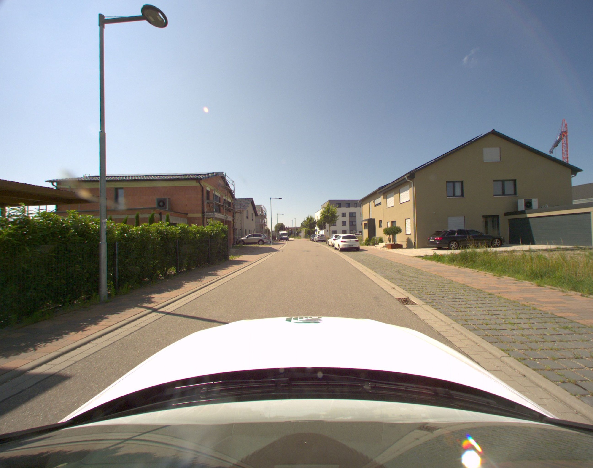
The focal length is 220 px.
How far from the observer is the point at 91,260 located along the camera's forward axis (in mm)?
5129

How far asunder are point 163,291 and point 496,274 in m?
9.89

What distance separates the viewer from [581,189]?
3898cm

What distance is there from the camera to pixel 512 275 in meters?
6.82

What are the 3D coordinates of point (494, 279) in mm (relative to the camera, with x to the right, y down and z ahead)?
(5708, 1361, 6534)

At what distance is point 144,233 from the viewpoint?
6508 millimetres

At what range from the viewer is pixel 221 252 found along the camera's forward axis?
12.1 metres

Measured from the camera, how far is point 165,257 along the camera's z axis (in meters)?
7.58

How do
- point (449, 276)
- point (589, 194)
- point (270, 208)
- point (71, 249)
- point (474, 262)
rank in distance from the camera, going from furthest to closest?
point (589, 194), point (270, 208), point (474, 262), point (449, 276), point (71, 249)

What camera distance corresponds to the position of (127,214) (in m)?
14.1

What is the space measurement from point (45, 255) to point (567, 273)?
11864 mm

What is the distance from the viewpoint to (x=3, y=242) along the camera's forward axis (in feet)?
12.2

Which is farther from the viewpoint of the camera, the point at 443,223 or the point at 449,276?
the point at 443,223

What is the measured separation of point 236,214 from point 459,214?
27225 millimetres

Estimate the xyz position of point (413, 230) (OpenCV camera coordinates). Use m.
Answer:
(9.42, -0.17, 18.55)

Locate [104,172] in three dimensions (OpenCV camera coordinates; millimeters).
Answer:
(-4421, -1332, 5010)

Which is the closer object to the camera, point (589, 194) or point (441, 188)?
point (441, 188)

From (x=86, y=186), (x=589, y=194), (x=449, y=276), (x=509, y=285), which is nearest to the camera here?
(x=509, y=285)

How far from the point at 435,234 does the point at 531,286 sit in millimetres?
11330

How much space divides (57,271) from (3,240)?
122cm

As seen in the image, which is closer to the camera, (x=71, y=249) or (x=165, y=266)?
(x=71, y=249)

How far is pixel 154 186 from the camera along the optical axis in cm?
1804

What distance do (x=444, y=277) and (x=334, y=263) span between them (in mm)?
5228
